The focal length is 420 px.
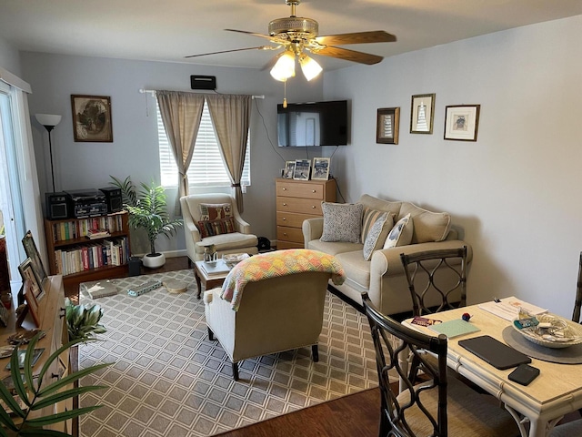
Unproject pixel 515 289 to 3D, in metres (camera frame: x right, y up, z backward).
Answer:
(1.95, -0.62, -3.70)

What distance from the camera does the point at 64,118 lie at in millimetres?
5031

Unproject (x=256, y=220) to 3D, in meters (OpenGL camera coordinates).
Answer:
(-0.51, -0.03, -6.36)

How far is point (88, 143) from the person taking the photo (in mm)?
5188

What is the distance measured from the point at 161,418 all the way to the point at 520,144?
3399mm

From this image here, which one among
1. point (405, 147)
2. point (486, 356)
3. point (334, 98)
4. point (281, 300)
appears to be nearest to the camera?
point (486, 356)

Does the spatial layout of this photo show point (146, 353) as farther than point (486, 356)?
Yes

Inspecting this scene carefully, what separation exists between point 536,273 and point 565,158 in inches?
37.3

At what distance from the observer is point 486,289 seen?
3.98m

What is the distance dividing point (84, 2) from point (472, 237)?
371 centimetres

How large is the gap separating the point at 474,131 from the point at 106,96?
4.20 metres

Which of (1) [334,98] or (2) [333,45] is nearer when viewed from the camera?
(2) [333,45]

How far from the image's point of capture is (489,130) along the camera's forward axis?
3795 mm

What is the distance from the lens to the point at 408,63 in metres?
4.68

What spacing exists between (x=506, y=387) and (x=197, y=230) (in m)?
3.95

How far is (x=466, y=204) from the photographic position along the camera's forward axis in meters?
4.09

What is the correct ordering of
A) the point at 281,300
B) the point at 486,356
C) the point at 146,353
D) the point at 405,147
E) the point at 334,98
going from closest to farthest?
1. the point at 486,356
2. the point at 281,300
3. the point at 146,353
4. the point at 405,147
5. the point at 334,98

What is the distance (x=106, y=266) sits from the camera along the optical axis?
16.6 ft

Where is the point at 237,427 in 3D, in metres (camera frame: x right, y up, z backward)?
(-0.32, -1.24, -2.52)

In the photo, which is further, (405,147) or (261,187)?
(261,187)

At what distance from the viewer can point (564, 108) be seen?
3205 mm

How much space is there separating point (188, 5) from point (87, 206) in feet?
9.31

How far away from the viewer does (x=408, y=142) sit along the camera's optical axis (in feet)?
15.6
